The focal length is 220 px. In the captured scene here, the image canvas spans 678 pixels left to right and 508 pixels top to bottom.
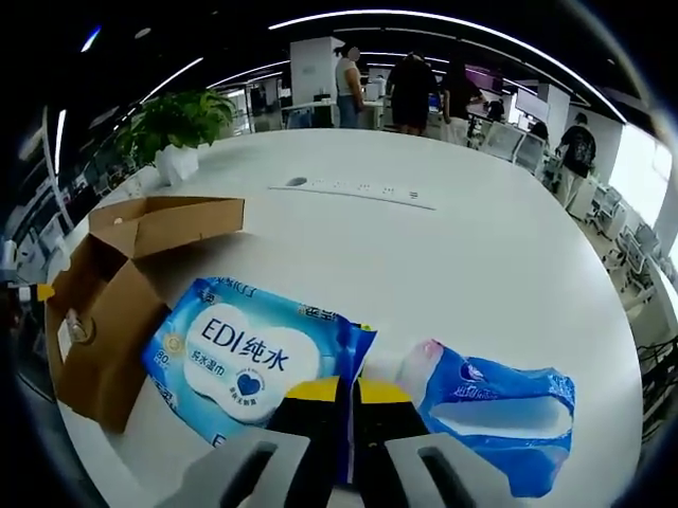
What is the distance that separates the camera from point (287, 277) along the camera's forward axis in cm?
22.6

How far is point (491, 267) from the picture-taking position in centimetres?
23.5

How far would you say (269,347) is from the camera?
133 millimetres

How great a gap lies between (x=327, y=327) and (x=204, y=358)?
93 mm

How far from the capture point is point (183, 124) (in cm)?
37.4

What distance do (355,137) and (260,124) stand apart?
569.6 centimetres

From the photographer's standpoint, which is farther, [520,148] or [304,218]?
[520,148]

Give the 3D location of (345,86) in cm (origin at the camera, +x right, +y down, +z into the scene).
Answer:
(-1.7, -203.7, 180.8)

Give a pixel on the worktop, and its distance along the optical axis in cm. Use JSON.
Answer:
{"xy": [477, 254], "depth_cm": 25.0}

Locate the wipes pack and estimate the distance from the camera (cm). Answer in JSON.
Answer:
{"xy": [252, 363], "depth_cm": 12.6}

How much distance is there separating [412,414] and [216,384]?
120 mm

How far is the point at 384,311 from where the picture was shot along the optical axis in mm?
197

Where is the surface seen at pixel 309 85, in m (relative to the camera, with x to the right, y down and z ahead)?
(-0.882, -4.420, 3.824)

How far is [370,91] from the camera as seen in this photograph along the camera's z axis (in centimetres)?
368.8

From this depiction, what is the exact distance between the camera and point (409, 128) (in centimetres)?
219.6

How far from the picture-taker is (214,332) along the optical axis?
14.2 centimetres

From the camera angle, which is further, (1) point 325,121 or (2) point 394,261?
(1) point 325,121

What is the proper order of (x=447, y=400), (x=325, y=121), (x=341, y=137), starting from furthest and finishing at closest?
(x=325, y=121) → (x=341, y=137) → (x=447, y=400)

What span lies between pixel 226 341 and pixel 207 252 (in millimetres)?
178

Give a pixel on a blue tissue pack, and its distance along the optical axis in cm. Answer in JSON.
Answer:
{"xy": [498, 407], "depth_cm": 7.6}
